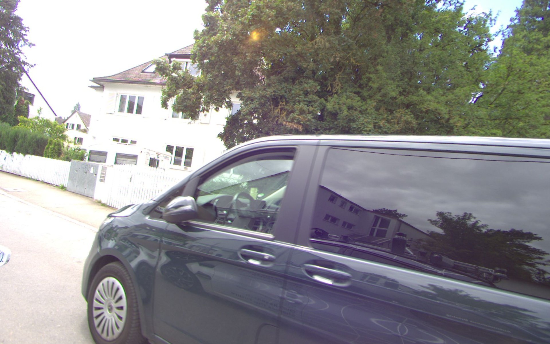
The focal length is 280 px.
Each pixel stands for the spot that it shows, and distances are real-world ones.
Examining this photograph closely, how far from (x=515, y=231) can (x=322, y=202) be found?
0.86m

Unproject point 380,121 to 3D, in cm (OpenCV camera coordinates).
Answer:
(214, -115, 578)

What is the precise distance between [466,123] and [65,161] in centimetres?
1394

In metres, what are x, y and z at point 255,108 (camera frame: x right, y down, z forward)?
(-0.43, -1.46, 6.00)

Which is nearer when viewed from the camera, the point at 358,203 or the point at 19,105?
the point at 358,203

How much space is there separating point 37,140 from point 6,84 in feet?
60.4

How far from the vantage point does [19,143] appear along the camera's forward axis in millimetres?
13466

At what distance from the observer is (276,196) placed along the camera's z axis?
11.3ft

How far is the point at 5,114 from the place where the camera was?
81.0 feet

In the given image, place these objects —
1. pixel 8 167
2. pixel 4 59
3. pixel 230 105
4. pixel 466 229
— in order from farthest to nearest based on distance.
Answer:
pixel 4 59, pixel 8 167, pixel 230 105, pixel 466 229

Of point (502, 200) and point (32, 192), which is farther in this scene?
point (32, 192)

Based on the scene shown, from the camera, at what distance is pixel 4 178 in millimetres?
12225

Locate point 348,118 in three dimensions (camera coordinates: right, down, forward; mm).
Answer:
(1524, -1239, 5943)

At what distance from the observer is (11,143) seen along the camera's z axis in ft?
46.0

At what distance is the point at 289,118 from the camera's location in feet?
20.2

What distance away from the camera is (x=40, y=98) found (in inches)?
1788

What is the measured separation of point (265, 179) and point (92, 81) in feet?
69.7

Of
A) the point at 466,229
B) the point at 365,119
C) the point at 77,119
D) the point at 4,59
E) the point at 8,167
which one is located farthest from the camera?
the point at 77,119

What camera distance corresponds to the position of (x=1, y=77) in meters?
25.6

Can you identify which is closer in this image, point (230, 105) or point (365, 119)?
point (365, 119)

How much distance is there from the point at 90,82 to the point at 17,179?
9.56 m

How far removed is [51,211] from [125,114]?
542 inches

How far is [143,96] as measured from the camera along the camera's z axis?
19.0 m
